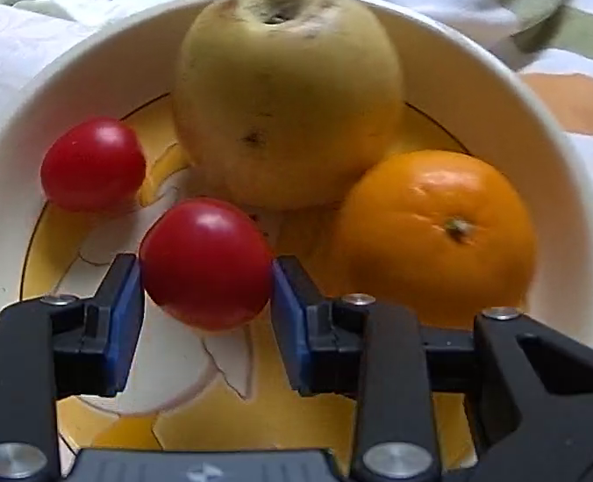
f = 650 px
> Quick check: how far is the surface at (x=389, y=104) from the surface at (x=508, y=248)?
Looks like 5.4 cm.
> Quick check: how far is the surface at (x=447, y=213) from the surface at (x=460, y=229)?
Looks like 0.5 cm.
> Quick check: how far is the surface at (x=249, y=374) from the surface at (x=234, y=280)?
Looks like 6.2 cm.
